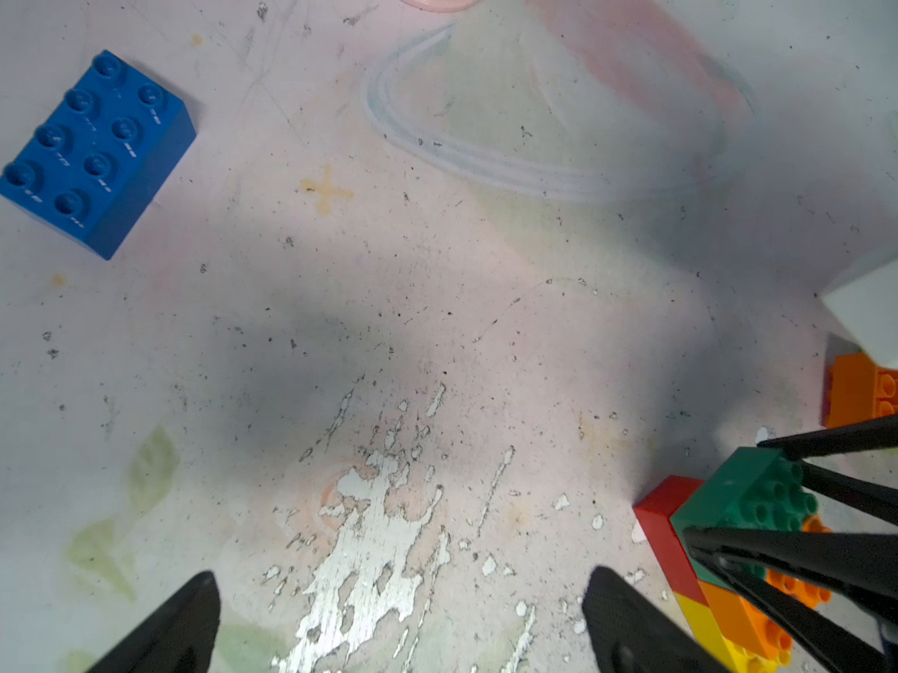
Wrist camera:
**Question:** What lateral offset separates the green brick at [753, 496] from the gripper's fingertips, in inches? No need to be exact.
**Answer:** right 6

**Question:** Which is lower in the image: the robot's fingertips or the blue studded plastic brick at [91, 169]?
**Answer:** the robot's fingertips

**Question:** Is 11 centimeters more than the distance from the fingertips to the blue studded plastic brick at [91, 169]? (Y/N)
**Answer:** N

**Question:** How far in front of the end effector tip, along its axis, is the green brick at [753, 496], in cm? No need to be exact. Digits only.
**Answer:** 6

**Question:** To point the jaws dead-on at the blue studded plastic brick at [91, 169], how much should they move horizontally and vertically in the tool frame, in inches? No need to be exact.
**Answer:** left 4, up 3

